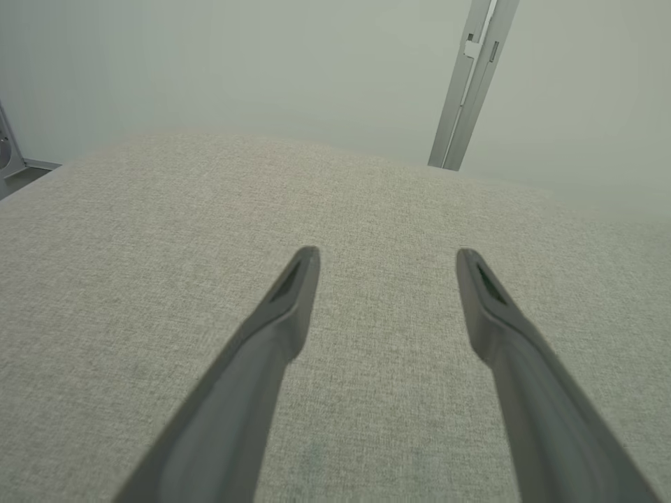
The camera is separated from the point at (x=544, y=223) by 33 cm.
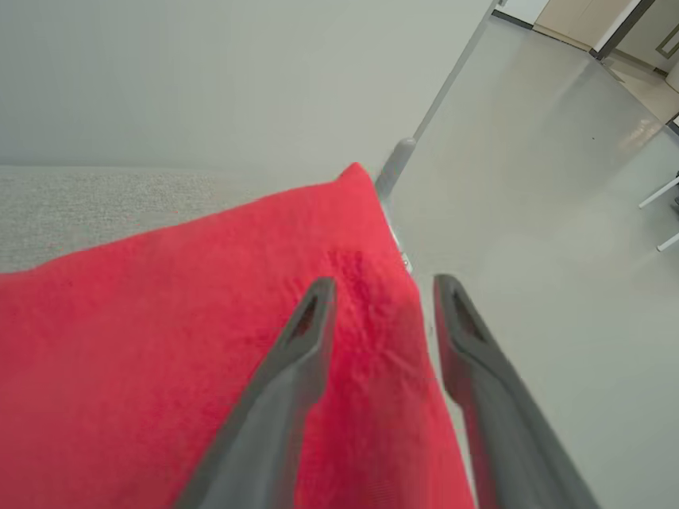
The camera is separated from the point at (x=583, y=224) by 153 cm.
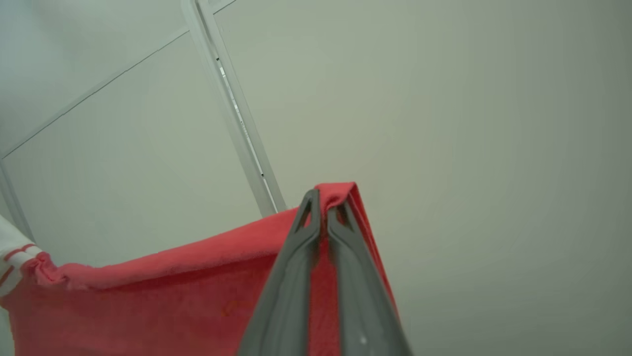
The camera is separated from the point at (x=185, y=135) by 70 cm.
